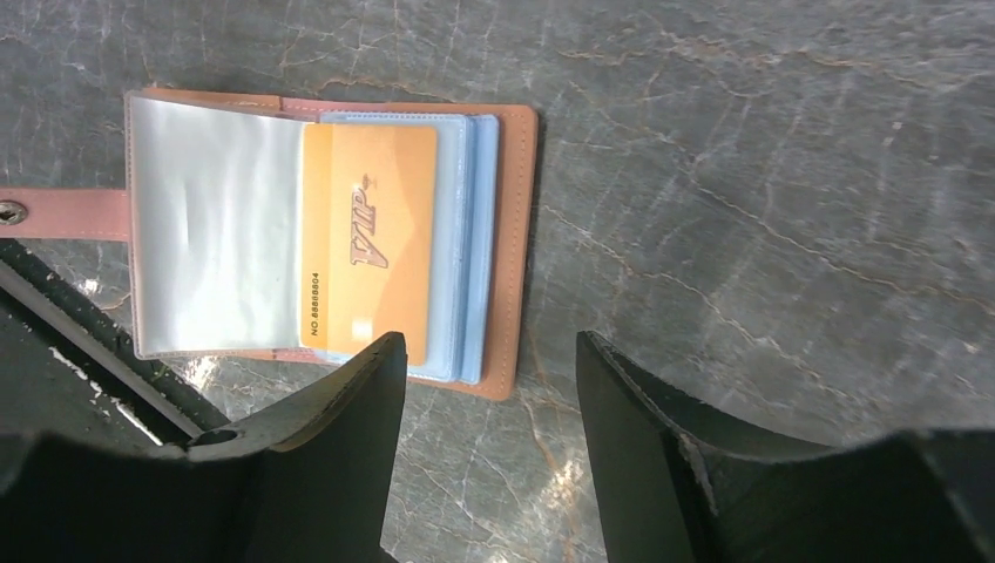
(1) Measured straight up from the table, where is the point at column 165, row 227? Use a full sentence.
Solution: Relative to the table, the height of the point at column 165, row 227 is 31 mm.
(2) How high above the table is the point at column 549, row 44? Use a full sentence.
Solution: Measured up from the table, the point at column 549, row 44 is at 0 mm.
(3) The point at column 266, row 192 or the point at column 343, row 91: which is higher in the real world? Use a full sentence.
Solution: Of the point at column 266, row 192 and the point at column 343, row 91, the point at column 266, row 192 is higher.
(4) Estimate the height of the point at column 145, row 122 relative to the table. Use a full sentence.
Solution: Measured up from the table, the point at column 145, row 122 is at 35 mm.
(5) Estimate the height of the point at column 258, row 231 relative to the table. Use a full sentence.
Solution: Relative to the table, the height of the point at column 258, row 231 is 19 mm.
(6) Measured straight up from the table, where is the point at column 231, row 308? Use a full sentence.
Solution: The point at column 231, row 308 is 17 mm above the table.
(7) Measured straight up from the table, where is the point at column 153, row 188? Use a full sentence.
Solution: Measured up from the table, the point at column 153, row 188 is at 33 mm.
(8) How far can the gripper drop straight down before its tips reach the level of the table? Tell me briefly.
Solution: The tool tip's height over the table is 38 mm.
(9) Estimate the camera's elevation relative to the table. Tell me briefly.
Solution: The lens's height over the table is 178 mm.
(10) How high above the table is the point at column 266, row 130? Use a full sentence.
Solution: Measured up from the table, the point at column 266, row 130 is at 23 mm.
